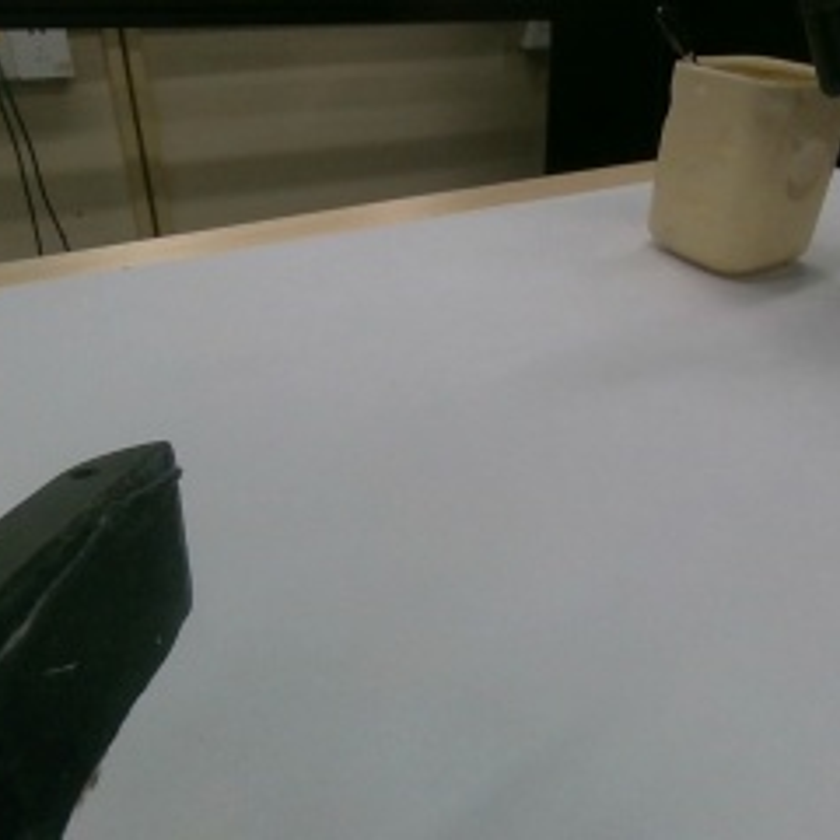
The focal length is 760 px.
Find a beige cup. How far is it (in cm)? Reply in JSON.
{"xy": [757, 127], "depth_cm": 40.1}
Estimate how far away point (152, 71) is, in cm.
136.6
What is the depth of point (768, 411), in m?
0.329
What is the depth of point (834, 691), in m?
0.208
